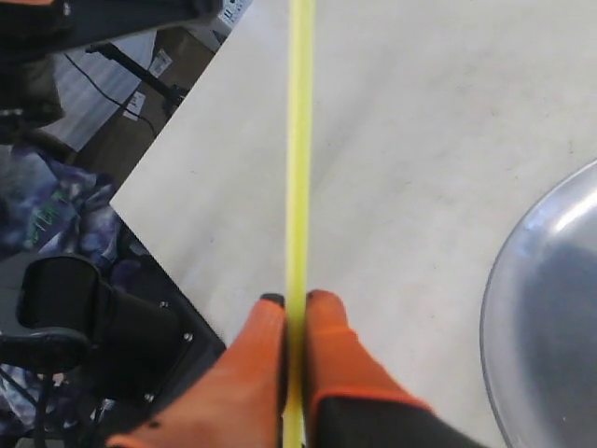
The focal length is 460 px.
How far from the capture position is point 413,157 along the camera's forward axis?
435 millimetres

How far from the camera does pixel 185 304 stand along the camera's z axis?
0.54m

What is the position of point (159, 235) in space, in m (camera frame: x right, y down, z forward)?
(-0.208, 0.047, 0.693)

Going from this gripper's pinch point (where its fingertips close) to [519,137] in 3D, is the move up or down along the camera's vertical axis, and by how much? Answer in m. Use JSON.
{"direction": "up", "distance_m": 0.085}

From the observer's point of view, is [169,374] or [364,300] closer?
[364,300]

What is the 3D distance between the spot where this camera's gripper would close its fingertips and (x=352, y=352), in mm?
36

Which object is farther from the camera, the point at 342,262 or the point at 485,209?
the point at 342,262

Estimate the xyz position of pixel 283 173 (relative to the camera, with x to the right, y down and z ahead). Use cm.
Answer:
(-1.7, -3.8, 56.0)

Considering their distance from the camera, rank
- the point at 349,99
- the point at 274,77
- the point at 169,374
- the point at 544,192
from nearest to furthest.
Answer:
the point at 544,192 → the point at 169,374 → the point at 349,99 → the point at 274,77

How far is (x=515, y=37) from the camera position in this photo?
425mm

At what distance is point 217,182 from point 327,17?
291 mm

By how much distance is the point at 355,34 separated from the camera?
0.61m

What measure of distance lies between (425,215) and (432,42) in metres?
0.21

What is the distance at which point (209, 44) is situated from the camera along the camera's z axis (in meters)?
1.81

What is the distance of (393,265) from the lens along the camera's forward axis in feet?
1.28

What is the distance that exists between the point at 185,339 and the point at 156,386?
53mm

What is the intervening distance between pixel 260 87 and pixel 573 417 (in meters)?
0.58

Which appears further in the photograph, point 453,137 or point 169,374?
point 169,374

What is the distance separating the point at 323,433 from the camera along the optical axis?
0.07m

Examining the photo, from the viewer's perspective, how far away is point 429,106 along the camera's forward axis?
0.45 m

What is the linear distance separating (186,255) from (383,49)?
361mm

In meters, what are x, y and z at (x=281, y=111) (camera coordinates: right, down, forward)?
(-0.022, -0.128, 0.634)

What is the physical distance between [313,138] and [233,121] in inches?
7.94

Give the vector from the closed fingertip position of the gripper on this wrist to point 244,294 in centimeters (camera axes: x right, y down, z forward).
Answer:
(-5.6, 6.6, 37.8)

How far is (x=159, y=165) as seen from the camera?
81.9cm

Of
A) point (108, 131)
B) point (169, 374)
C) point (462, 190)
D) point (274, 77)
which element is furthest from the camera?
point (108, 131)

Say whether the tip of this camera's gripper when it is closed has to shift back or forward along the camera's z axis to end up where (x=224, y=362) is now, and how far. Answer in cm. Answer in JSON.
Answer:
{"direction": "back", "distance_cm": 3.8}
